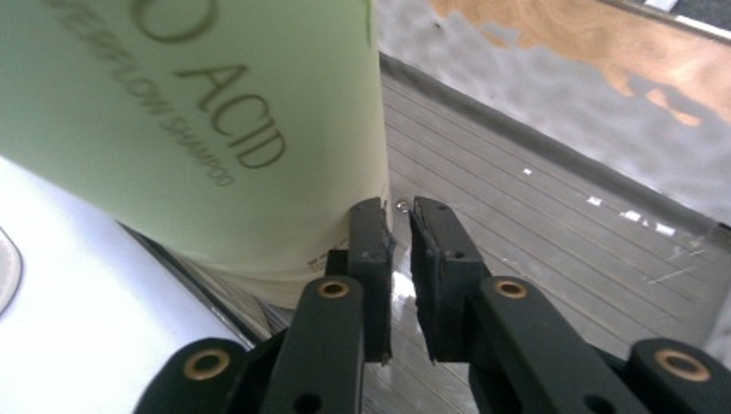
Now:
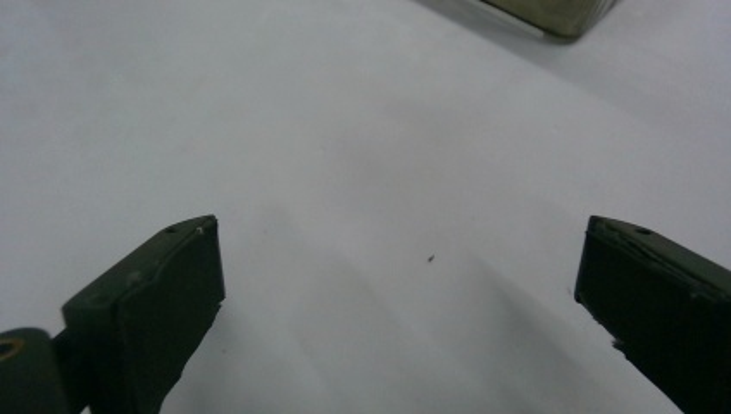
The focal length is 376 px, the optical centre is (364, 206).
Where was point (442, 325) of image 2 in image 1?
out of view
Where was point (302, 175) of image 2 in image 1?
out of view
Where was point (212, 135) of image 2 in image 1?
out of view
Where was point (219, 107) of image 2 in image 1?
out of view
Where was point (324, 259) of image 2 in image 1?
out of view
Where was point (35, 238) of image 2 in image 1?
out of view
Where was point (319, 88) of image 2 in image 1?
out of view
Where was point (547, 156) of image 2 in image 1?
out of view
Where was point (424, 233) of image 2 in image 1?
out of view
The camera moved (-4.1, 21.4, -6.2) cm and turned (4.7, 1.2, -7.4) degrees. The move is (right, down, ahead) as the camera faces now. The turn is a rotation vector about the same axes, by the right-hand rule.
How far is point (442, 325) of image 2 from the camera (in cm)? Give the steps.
Same point in image 1: out of view, so can't triangulate
Depth ≈ 11.4 cm
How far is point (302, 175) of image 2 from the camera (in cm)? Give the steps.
Same point in image 1: out of view, so can't triangulate
Depth ≈ 14.1 cm
